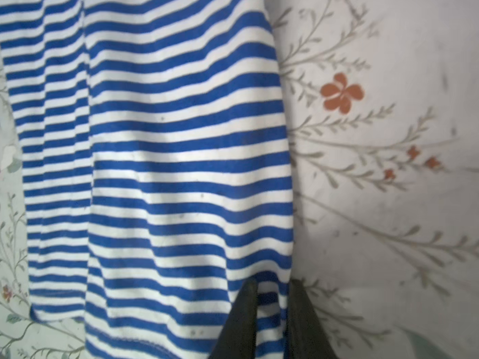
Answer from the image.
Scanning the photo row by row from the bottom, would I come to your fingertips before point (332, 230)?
Yes.
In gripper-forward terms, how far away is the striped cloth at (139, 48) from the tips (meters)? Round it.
The gripper's remaining advance to be level with the striped cloth at (139, 48) is 0.06 meters.
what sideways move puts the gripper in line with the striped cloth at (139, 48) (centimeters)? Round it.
The lateral move that lines the hand up with the striped cloth at (139, 48) is 6 centimeters left.
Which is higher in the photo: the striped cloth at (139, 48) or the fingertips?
In the photo, the striped cloth at (139, 48) appears higher than the fingertips.
